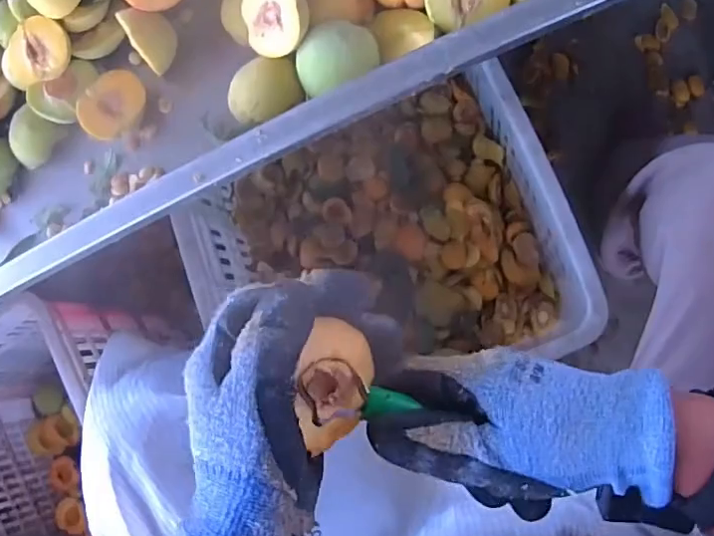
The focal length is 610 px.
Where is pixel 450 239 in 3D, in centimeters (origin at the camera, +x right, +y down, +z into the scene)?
(10.1, -3.0, 65.6)

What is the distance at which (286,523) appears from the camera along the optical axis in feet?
0.800

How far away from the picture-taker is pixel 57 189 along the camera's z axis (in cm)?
49.5

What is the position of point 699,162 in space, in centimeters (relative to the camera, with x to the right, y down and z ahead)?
(24.9, -7.2, 38.5)

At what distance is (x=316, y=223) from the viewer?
689 mm

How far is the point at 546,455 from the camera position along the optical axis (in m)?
0.235

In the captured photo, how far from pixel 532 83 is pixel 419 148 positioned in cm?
24.4

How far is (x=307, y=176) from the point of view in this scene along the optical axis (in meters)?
0.710

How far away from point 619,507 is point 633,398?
3.16 inches

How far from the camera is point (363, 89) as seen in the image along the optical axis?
388 millimetres

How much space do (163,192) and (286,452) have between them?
24.2cm

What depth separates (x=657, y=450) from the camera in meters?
0.218

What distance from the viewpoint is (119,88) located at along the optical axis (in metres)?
0.460

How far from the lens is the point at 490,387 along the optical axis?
25.3cm

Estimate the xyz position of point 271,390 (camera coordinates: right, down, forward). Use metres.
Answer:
(-0.033, 0.049, 0.237)
